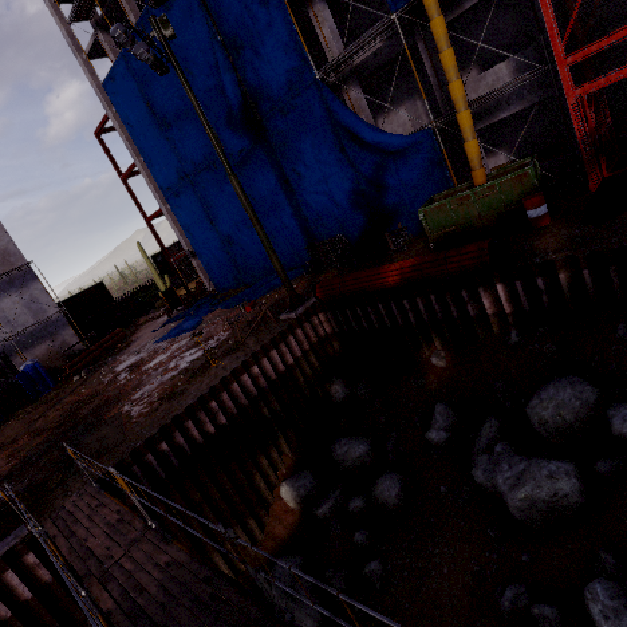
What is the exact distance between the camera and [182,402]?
13.6 m

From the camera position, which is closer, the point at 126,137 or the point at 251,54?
the point at 251,54

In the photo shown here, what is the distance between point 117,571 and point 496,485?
300 inches

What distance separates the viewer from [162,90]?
24.9m

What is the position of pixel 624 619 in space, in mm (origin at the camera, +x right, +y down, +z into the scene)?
(4277, 4236, 6103)

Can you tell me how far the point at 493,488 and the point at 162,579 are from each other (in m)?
6.86

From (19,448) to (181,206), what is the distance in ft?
59.6

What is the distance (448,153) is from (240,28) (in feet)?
38.7

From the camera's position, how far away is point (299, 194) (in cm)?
2264

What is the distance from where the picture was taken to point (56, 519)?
387 inches

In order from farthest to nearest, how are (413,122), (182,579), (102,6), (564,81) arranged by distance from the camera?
(102,6) → (413,122) → (564,81) → (182,579)

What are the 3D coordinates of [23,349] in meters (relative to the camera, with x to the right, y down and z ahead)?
(-21.12, 2.60, 29.72)

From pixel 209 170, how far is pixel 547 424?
22.9 metres

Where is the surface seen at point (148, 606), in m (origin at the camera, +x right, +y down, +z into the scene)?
(-2.42, 4.27, 5.97)

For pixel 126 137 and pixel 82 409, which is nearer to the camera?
pixel 82 409

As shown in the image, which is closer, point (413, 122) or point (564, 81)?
point (564, 81)

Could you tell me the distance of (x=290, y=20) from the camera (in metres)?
18.2

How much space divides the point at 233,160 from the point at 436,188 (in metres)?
11.4

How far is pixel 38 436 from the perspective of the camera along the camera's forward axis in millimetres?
18457

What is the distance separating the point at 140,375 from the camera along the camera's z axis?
19747mm

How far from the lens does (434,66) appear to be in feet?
57.0

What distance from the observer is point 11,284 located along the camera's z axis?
97.5 feet

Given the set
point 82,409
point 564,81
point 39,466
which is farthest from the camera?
point 82,409
